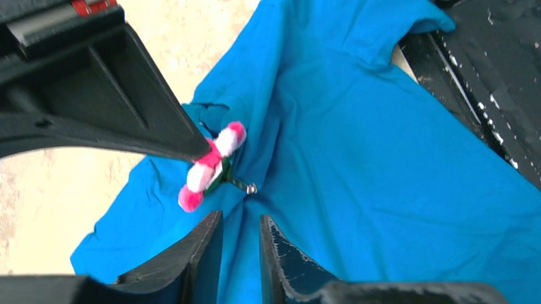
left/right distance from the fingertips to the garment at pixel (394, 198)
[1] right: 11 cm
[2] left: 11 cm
[1]
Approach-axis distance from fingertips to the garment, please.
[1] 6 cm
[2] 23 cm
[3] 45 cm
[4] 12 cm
[1]
